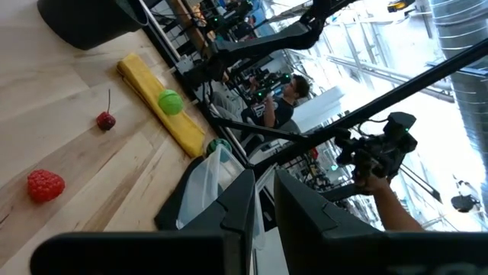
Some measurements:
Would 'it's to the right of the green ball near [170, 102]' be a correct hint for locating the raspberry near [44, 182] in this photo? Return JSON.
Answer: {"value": "no"}
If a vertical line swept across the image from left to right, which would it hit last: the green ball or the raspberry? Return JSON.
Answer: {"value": "the green ball"}
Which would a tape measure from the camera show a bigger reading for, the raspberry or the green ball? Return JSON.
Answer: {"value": "the green ball"}
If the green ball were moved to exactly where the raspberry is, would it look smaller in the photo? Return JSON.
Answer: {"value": "no"}
